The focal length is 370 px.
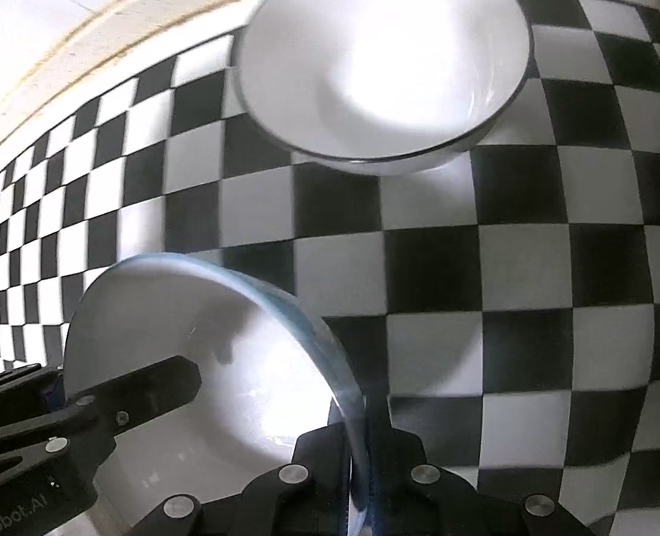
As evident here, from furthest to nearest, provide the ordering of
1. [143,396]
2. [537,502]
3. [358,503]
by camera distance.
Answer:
1. [143,396]
2. [358,503]
3. [537,502]

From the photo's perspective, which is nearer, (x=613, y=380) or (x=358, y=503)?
(x=358, y=503)

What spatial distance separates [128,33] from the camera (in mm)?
200

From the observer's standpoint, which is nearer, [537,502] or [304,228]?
[537,502]

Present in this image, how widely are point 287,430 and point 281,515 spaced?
9.5cm

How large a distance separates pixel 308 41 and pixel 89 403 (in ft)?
0.617

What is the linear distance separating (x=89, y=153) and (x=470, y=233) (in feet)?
0.868

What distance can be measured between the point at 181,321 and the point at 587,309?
18.3 cm

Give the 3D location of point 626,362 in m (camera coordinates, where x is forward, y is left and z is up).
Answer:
(0.128, -0.138, -0.040)

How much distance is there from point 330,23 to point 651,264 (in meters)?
0.199

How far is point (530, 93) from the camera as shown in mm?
148

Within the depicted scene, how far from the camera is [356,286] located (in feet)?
0.551

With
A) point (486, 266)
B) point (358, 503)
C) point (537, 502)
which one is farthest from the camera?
point (486, 266)

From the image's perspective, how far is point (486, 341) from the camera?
0.492ft

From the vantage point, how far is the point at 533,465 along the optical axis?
139 mm

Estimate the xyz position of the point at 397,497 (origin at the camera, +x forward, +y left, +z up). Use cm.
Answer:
(7.1, -1.5, -5.1)

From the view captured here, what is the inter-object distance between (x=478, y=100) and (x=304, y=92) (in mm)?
82

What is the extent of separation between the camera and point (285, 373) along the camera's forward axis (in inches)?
6.20

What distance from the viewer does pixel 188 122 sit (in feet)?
0.660

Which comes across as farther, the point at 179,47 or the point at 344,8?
the point at 179,47

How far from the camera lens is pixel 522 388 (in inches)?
5.64

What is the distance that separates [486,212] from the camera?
6.01 inches

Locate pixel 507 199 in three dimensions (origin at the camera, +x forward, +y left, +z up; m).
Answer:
(0.150, -0.078, 0.032)
